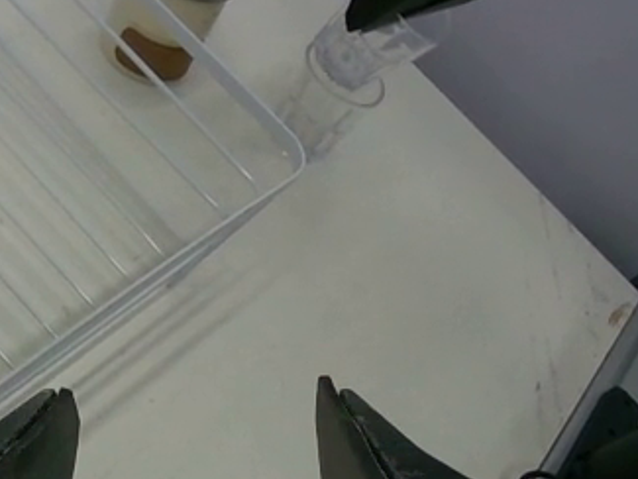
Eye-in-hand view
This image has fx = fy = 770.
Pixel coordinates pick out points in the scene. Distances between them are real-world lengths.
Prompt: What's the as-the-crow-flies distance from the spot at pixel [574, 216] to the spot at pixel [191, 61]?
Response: About 0.419 m

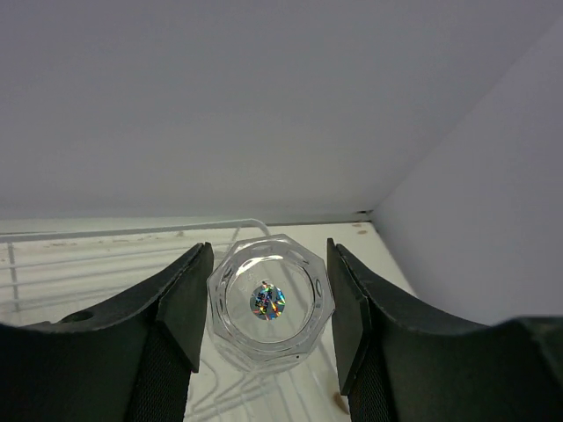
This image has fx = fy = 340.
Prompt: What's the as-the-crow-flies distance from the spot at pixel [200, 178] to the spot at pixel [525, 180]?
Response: About 0.547 m

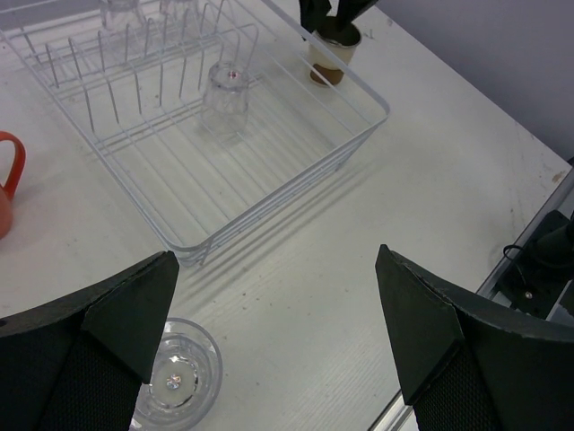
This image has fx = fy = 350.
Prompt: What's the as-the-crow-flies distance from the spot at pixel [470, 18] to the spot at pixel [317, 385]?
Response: About 0.722 m

